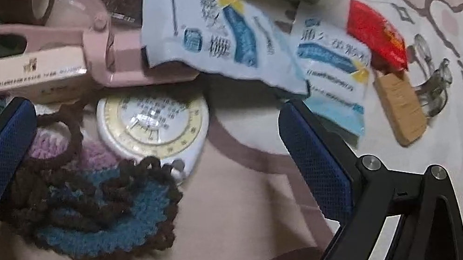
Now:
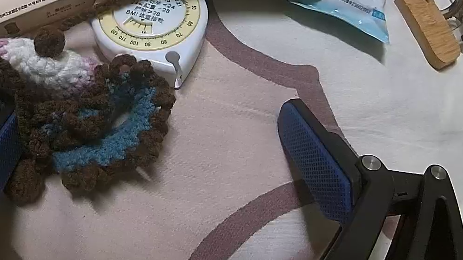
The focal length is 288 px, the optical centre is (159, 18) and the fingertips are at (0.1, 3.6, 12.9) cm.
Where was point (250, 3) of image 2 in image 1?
[245, 100]
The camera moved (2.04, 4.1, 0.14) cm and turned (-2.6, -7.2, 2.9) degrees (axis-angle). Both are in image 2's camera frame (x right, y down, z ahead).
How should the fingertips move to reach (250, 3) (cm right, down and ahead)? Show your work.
In image 1: (245, 100)
Lens distortion: small
Corrected for the turn = (245, 100) rotated by (2.6, 7.2, -2.9) degrees = (289, 84)
Shift in y = 84 - 3 = 81 px
Pixels from centre = 84 - 18 = 66 px
Depth = (focal length * move down - pixels from centre * move ahead) / shift = (288 * 4.1 - 66 * 0.14) / 81 = (1180.8 - 9.24) / 81 = 1171.56 / 81 = 14.5 cm
Right of the camera ~ 4.7 cm
Down from the camera ~ -0.8 cm
From the fingertips = (right, down, depth) - fingertips = (4.7, -0.8, 14.5) - (0.1, 3.6, 12.9) = (4.6, -4.4, 1.6) cm
Between the fingers? no
